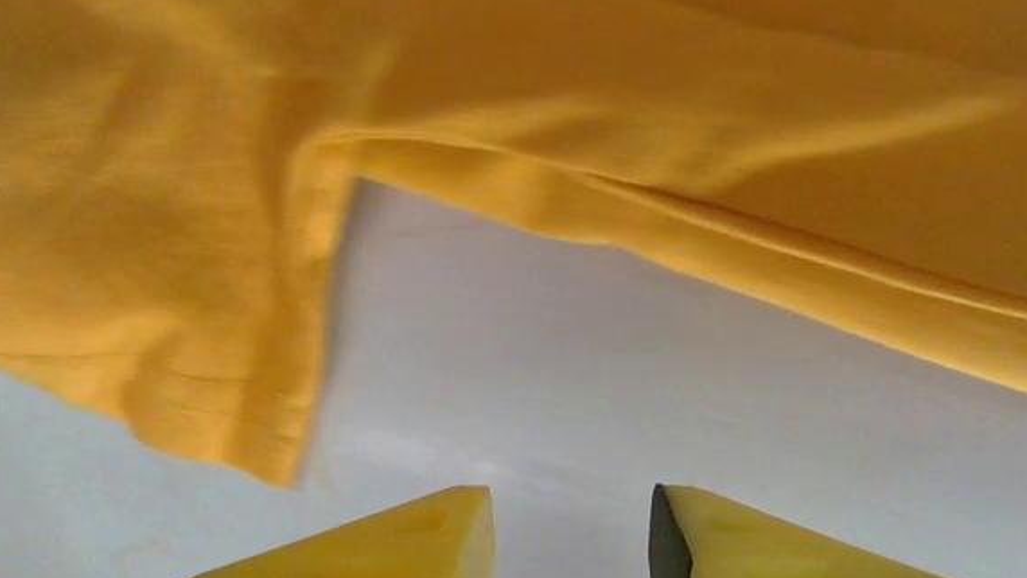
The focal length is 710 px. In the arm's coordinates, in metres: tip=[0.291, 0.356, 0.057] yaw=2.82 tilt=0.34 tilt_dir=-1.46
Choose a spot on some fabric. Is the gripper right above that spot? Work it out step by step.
Fabric: pixel (830, 76)
Spot straight below the gripper: (605, 414)
Gap right in the image ≈ 0.036 m
Gap up in the image ≈ 0.060 m
Image right, in the arm's axes = (cos(yaw), sin(yaw)) = (cos(2.82), sin(2.82)) = (-0.949, 0.316)
Image up, in the arm's axes = (-sin(yaw), cos(yaw)) = (-0.316, -0.949)
Move = gap right × image right + gap up × image up = 0.036 × (-0.949, 0.316) + 0.060 × (-0.316, -0.949) = (-0.053, -0.046) m
New position = tip + move = (0.291, 0.356) + (-0.053, -0.046) = (0.238, 0.310) m
Length of the move = √((-0.053)² + (-0.046)²) = 0.070 m
Lined up (within 0.02 m)? 0.070 ≥ 0.02, so no
